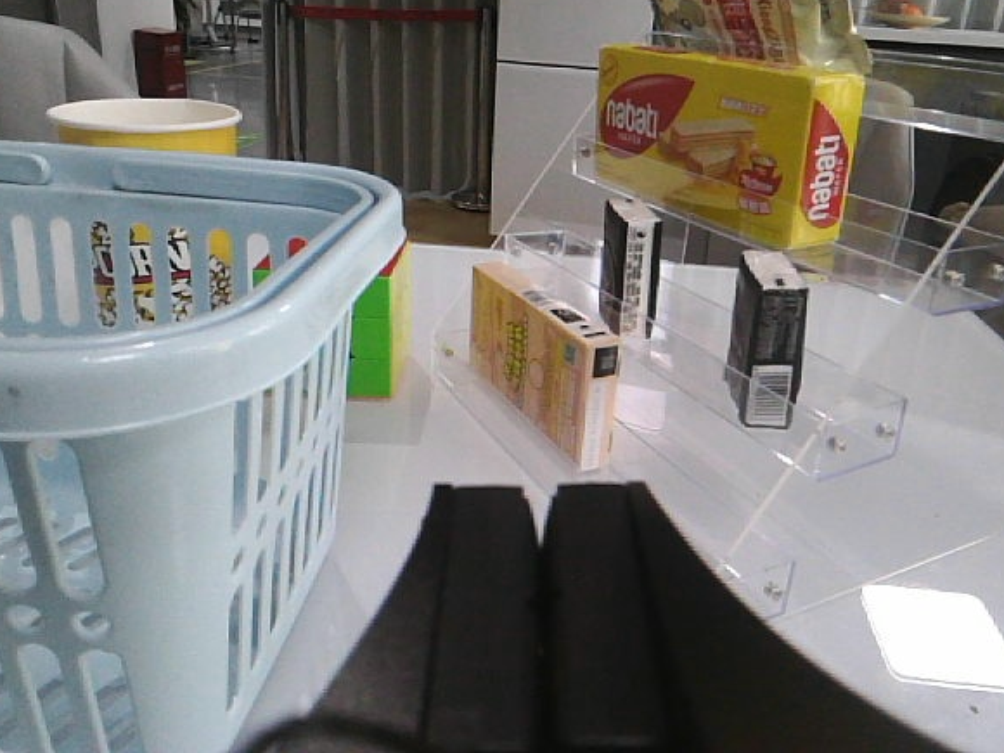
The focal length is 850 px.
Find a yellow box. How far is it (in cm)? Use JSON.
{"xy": [740, 142], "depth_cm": 47.4}
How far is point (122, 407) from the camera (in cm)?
19.9
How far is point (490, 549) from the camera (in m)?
0.098
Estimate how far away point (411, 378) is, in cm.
62.0
